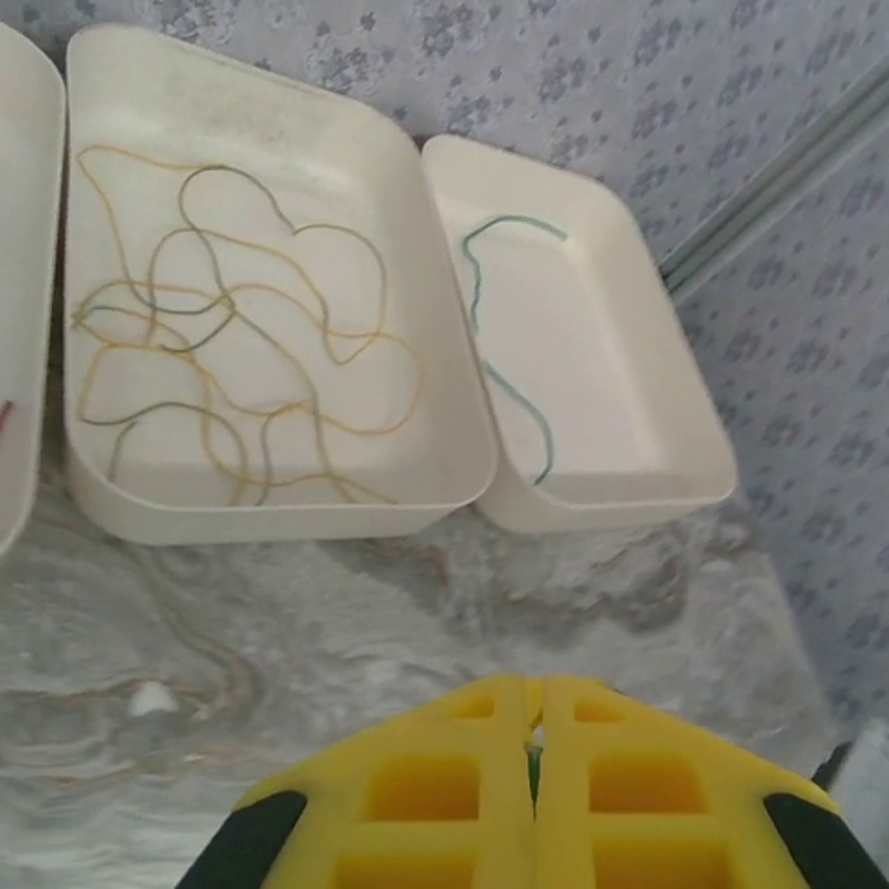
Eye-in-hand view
Does a 50 centimetres opening suffice to grasp the white tray located at (x=158, y=97) across its width?
Yes

Estimate the distance from the camera to the white tray located at (x=158, y=97). Answer in centimeters. Roughly is fine.
53 centimetres

